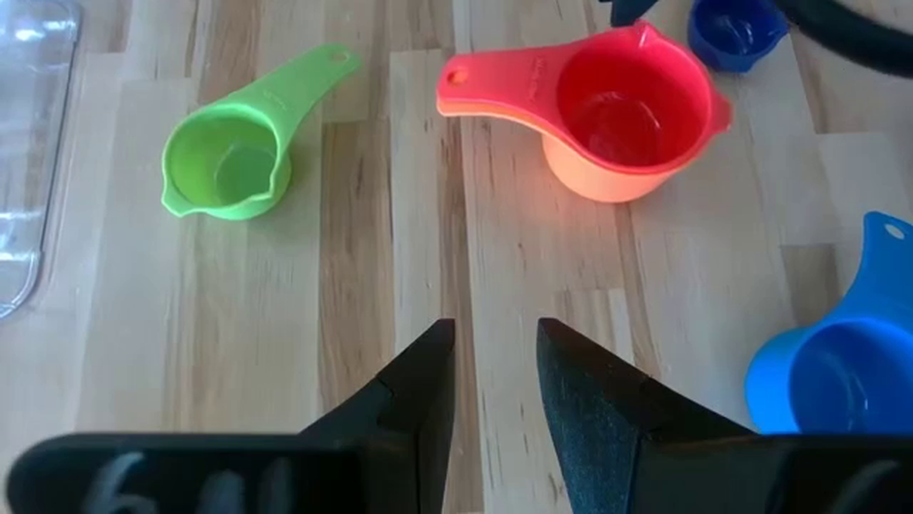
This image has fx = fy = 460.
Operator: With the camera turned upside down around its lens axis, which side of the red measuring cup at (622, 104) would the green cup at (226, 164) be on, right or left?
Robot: right
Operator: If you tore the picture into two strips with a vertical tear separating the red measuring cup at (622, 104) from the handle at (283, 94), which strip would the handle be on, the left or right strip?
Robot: left
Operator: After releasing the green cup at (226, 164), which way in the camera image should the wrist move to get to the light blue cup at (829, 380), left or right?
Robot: right
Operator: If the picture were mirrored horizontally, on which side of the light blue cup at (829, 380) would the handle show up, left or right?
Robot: right
